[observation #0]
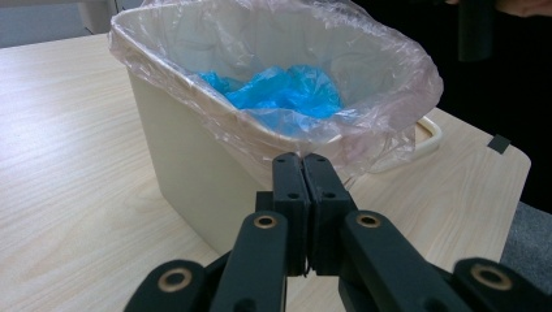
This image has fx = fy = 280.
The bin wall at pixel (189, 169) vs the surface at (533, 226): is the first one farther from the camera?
Nope.
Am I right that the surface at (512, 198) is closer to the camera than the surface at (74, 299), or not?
Nope.
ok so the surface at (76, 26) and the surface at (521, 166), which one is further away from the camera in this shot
The surface at (76, 26).
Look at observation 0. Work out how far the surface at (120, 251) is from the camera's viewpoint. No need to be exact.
21 cm.
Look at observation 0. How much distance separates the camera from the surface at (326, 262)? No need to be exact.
8 cm.
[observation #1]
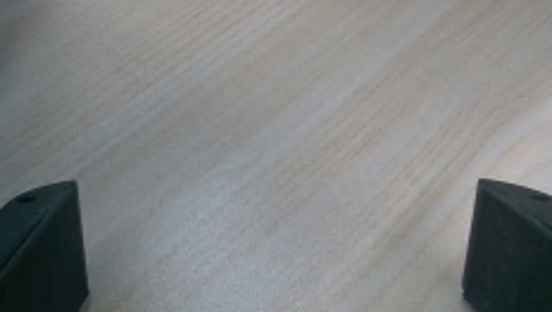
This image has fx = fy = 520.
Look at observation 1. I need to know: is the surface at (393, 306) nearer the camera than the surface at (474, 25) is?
Yep.
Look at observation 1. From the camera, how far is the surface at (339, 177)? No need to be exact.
12 cm.
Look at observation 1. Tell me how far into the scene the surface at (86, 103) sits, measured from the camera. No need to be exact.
12 cm.
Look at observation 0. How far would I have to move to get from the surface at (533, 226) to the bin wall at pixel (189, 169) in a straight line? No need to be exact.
166 cm.
